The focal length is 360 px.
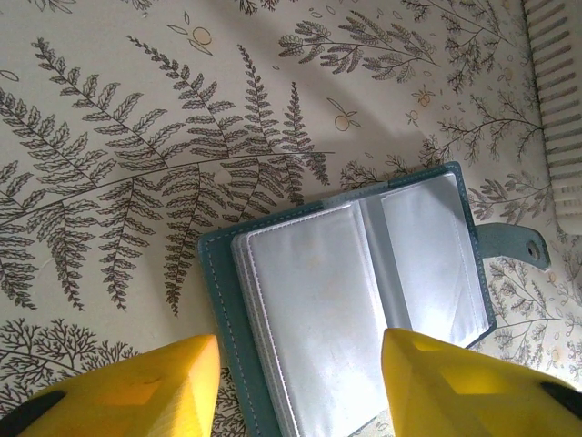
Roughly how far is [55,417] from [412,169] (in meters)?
0.182

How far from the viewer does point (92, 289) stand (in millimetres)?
117

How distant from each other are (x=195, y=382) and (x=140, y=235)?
0.220 ft

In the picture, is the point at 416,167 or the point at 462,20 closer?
the point at 416,167

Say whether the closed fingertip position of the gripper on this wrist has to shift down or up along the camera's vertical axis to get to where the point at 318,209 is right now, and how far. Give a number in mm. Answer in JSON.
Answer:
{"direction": "up", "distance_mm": 38}

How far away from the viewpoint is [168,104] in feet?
0.439

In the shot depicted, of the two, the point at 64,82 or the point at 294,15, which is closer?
the point at 64,82

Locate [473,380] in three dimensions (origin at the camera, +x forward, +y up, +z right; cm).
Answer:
(7.1, -3.3, 3.6)

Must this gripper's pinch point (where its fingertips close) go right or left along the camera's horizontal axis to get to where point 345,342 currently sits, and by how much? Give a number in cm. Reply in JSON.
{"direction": "right", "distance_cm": 2.0}

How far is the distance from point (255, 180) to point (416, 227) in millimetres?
86

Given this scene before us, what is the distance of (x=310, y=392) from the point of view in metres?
0.141

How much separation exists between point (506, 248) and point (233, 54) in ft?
0.571

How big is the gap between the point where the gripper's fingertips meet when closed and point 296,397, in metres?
0.056

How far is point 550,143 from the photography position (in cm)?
25.9

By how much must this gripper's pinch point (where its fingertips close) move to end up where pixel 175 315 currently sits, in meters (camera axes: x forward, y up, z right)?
(0.035, -0.001, -0.045)

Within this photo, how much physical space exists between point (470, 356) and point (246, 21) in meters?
0.151

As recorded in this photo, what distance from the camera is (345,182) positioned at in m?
0.171

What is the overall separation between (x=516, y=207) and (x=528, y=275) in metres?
0.047

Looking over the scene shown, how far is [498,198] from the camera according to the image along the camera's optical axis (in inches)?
9.09

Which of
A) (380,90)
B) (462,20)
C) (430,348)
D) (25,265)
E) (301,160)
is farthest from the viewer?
(462,20)

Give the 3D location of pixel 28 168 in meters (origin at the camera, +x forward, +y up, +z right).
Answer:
(0.111, 0.016, -0.084)

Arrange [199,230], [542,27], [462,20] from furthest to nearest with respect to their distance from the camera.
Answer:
[542,27] → [462,20] → [199,230]

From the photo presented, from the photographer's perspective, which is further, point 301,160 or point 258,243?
point 301,160

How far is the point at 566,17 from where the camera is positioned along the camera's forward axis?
0.240m

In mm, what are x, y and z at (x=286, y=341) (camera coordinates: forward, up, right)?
(137, -48, -3)

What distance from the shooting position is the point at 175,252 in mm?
130

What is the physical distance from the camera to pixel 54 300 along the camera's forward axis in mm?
111
